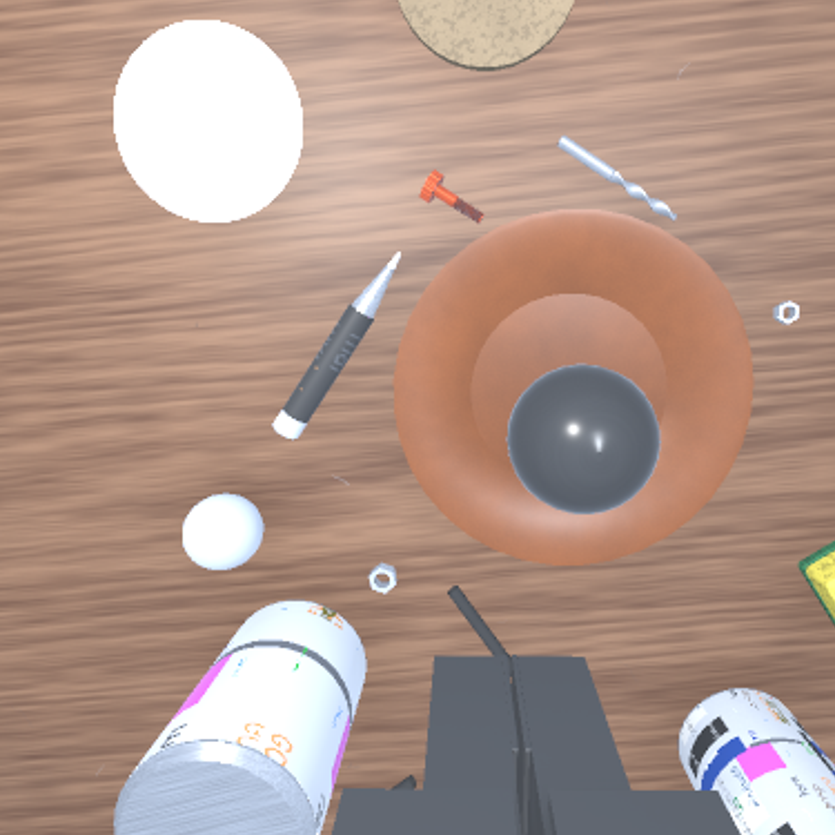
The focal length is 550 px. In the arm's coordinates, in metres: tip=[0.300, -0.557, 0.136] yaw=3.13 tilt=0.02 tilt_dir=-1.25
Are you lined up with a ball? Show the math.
Ball: pixel (584, 439)
Going straight down, the gripper lands at: (484, 479)
Offset right in the picture ≈ 0.037 m
Offset up in the picture ≈ 0.033 m
Picture right, in the arm's axes = (cos(yaw), sin(yaw)) = (cos(3.13), sin(3.13)) = (-1.000, 0.012)
Picture up, in the arm's axes = (-sin(yaw), cos(yaw)) = (-0.012, -1.000)
Move = offset right × picture right + offset up × picture up = 0.037 × (-1.000, 0.012) + 0.033 × (-0.012, -1.000) = (-0.037, -0.033) m
Target = tip + move = (0.300, -0.557) + (-0.037, -0.033) = (0.263, -0.590) m
Length of the move = √((-0.037)² + (-0.033)²) = 0.050 m
Lined up (within 0.02 m)? 0.050 ≥ 0.02, so no
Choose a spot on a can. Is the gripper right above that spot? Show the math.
Can: pixel (246, 767)
Going straight down, the gripper lands at: (484, 479)
Offset right in the picture ≈ -0.086 m
Offset up in the picture ≈ -0.076 m
Picture right, in the arm's axes = (cos(yaw), sin(yaw)) = (cos(3.13), sin(3.13)) = (-1.000, 0.012)
Picture up, in the arm's axes = (-sin(yaw), cos(yaw)) = (-0.012, -1.000)
Move = offset right × picture right + offset up × picture up = -0.086 × (-1.000, 0.012) + (-0.076) × (-0.012, -1.000) = (0.087, 0.075) m
Target = tip + move = (0.300, -0.557) + (0.087, 0.075) = (0.387, -0.482) m
Length of the move = √(0.087² + 0.075²) = 0.115 m
Lined up (within 0.02 m)? 0.115 ≥ 0.02, so no
